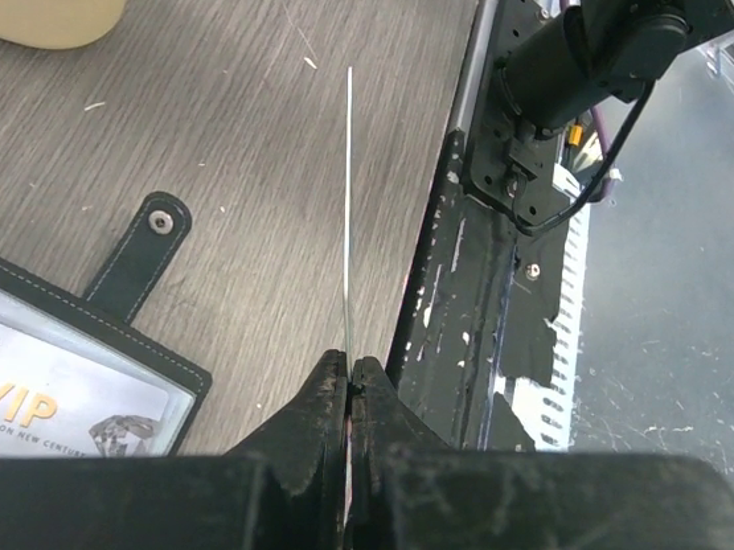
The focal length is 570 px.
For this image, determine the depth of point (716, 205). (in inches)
Close to 21.4 inches.
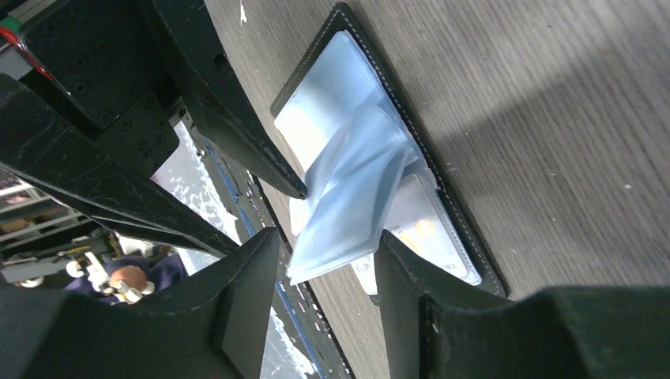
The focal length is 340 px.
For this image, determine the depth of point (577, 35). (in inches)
Close to 4.0 inches.
